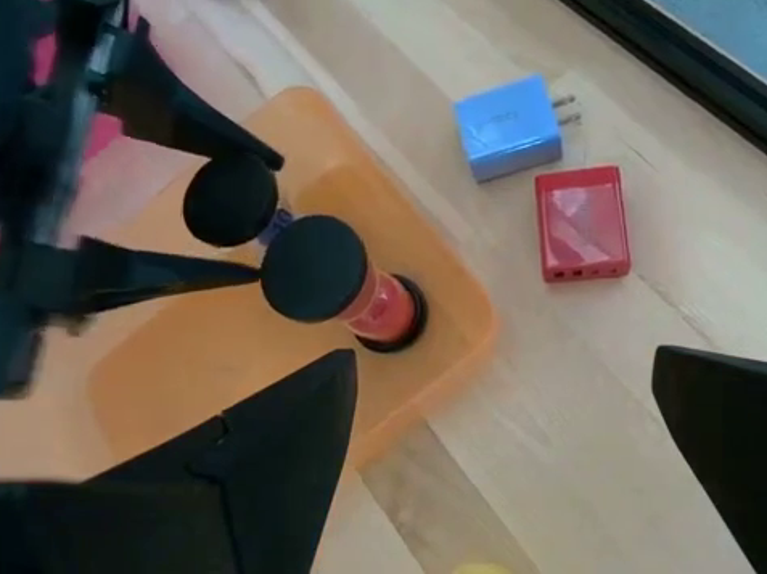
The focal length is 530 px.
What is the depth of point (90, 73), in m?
0.206
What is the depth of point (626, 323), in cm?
28.1
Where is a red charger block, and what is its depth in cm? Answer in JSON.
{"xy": [579, 224], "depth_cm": 27.5}
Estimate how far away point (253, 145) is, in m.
0.245
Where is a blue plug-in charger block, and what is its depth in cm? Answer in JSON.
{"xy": [510, 126], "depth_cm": 30.0}
